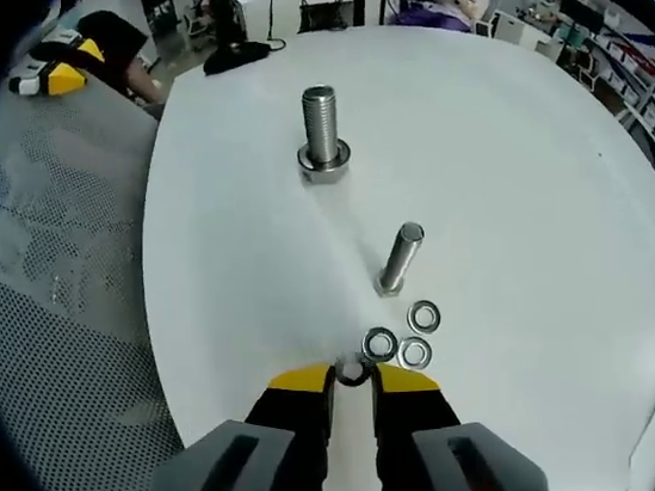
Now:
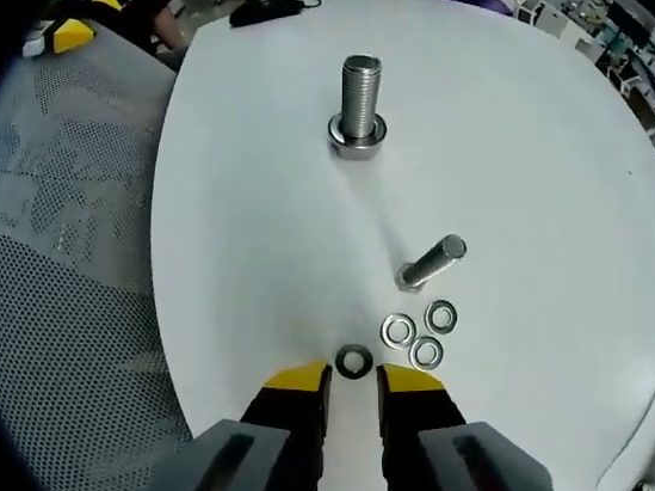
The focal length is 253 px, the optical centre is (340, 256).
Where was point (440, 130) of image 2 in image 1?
[403, 146]
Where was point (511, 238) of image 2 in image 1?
[484, 232]
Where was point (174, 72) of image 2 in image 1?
[156, 120]
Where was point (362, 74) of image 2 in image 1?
[319, 102]
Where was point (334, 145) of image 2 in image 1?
[304, 172]
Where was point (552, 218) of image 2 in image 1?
[525, 207]
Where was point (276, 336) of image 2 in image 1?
[266, 353]
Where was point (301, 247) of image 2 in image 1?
[282, 268]
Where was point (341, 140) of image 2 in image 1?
[310, 166]
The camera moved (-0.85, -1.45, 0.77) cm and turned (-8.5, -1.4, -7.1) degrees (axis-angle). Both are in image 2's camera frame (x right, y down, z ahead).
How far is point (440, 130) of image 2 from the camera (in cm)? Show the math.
Match in image 1: (403, 146)
Lens distortion: too large to triangulate
Estimated depth: about 16.7 cm
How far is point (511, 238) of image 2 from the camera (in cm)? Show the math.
Match in image 1: (484, 232)
Lens distortion: too large to triangulate
Estimated depth: about 14.4 cm
